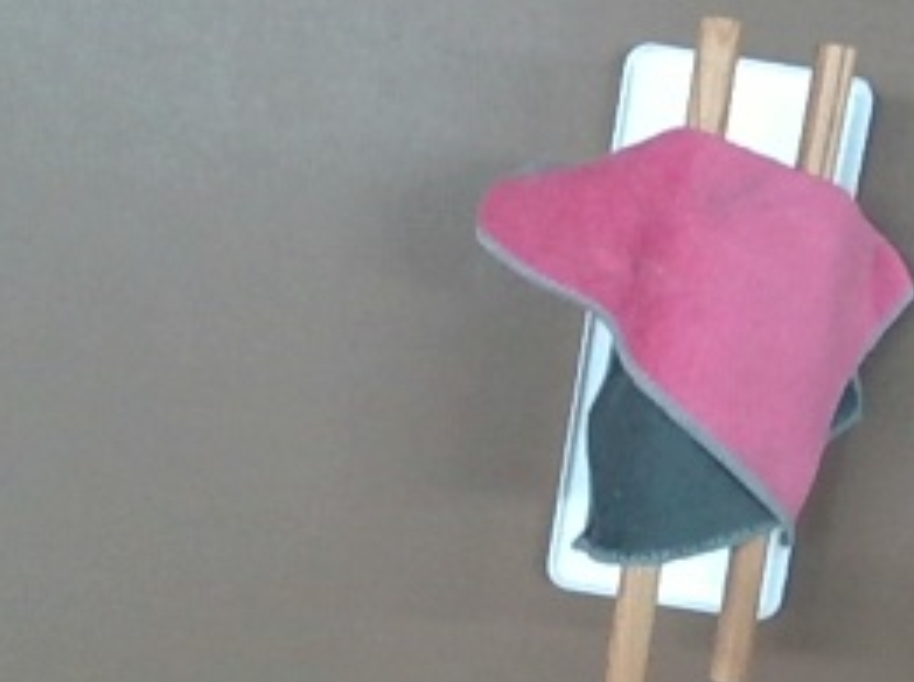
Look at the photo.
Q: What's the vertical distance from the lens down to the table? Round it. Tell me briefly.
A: The camera is at 60cm.
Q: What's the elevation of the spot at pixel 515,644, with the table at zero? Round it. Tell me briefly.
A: It's 0cm up.
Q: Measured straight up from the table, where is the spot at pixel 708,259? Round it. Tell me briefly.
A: It's 13cm up.
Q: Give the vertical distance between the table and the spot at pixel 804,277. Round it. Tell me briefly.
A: It's 12cm up.
